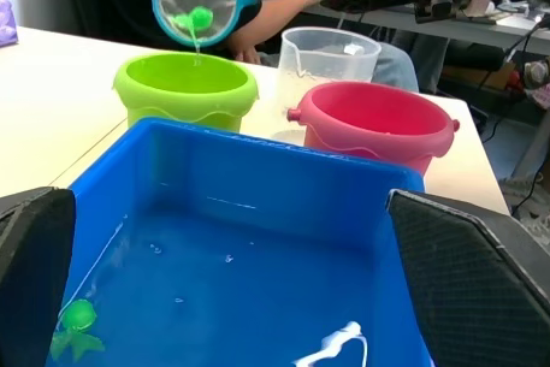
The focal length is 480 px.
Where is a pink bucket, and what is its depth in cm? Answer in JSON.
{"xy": [397, 125], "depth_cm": 40.2}
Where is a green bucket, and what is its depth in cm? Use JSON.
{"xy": [200, 101], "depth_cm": 33.8}
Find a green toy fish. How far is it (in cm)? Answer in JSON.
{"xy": [80, 315], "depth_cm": 24.5}
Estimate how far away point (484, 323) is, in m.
0.067
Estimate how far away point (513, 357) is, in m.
0.062
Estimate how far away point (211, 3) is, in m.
0.413
